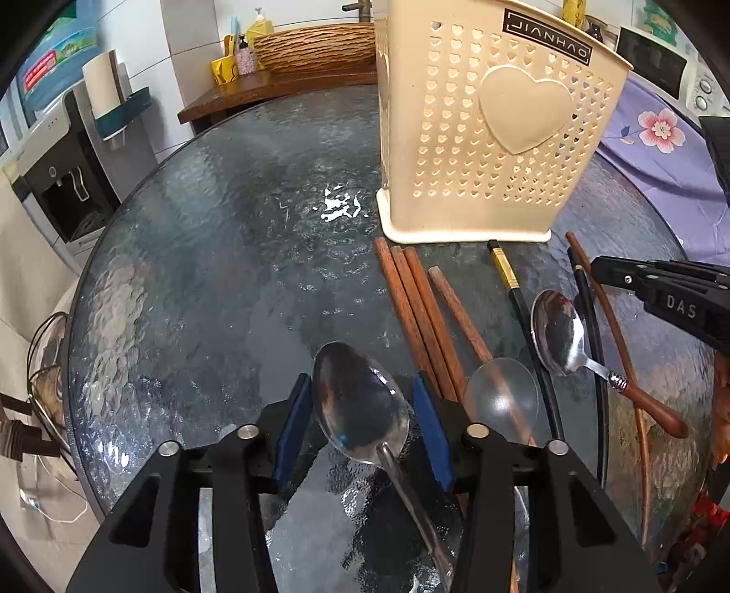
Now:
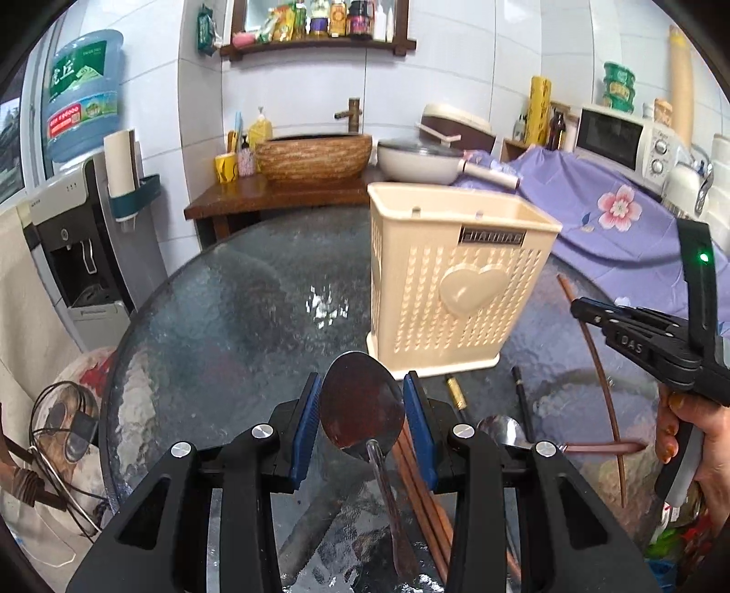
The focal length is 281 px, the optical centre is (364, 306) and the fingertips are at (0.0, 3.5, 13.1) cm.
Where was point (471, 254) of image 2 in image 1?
[523, 54]
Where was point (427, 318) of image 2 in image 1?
[462, 142]
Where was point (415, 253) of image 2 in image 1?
[439, 31]
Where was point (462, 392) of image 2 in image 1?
[512, 267]
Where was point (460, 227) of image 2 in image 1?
[504, 8]
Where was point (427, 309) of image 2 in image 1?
[462, 126]
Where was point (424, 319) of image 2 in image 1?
[457, 143]
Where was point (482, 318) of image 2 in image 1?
[537, 162]
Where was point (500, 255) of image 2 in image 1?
[561, 68]
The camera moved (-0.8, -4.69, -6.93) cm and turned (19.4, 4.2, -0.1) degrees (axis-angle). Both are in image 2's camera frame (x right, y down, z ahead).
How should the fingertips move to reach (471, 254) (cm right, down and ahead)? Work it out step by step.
Match in image 1: (523, 54)
Lens distortion: too large to triangulate
Depth by eye ~ 17.5 cm
Right of the camera ~ 7.2 cm
Down from the camera ~ -3.5 cm
From the fingertips = (right, down, depth) - fingertips = (7.2, -3.5, 17.5) - (0.0, 3.5, 13.1) = (7.2, -7.0, 4.4) cm
Between the fingers? no
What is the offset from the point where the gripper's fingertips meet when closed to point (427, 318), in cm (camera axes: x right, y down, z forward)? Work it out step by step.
Match in image 1: (462, 142)
Lens distortion: too large to triangulate
Depth by eye ~ 20.8 cm
Right of the camera = (x - centre x) * depth / focal length = (427 - 364) * 20.8 / 281 = 4.7 cm
Down from the camera = (y - centre y) * depth / focal length = (318 - 306) * 20.8 / 281 = 0.9 cm
From the fingertips = (right, down, depth) - fingertips = (4.7, 0.9, 20.8) - (0.0, 3.5, 13.1) = (4.7, -2.6, 7.7) cm
Between the fingers? no
